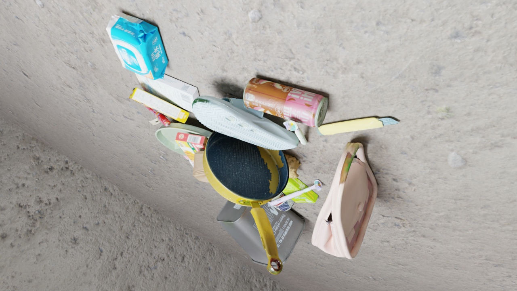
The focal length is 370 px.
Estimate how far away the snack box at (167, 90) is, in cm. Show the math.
Edge pixels: (135, 74), (193, 101)
Actual size ≈ 15.2 cm
Size in pixels = √((193 - 135)² + (101 - 74)²) = 64 px
Distance = focal length × actual size / size in pixels = 370 × 15.2 / 64 = 87.9 cm
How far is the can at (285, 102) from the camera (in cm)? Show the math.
Edge pixels: (244, 90), (326, 114)
Actual size ≈ 15.4 cm
Size in pixels = √((326 - 244)² + (114 - 90)²) = 85 px
Distance = focal length × actual size / size in pixels = 370 × 15.4 / 85 = 67.0 cm
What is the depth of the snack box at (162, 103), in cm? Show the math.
Edge pixels: (132, 92), (187, 118)
Actual size ≈ 15.2 cm
Size in pixels = √((187 - 132)² + (118 - 92)²) = 61 px
Distance = focal length × actual size / size in pixels = 370 × 15.2 / 61 = 92.2 cm
